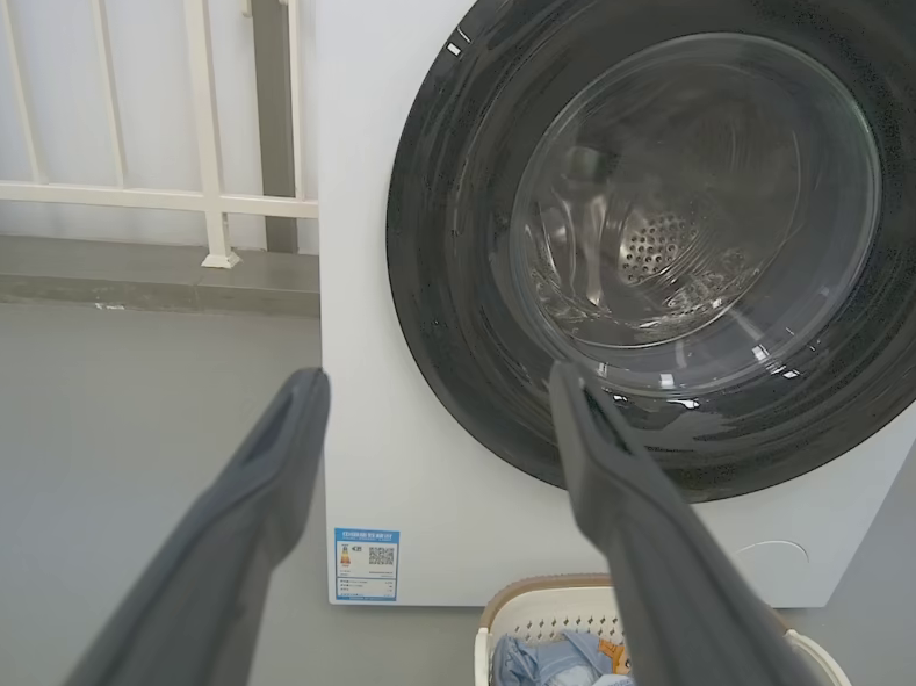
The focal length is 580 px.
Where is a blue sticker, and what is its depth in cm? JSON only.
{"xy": [367, 547], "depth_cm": 56.2}
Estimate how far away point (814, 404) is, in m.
0.472
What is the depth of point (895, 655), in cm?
60.8
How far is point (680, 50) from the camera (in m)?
0.393
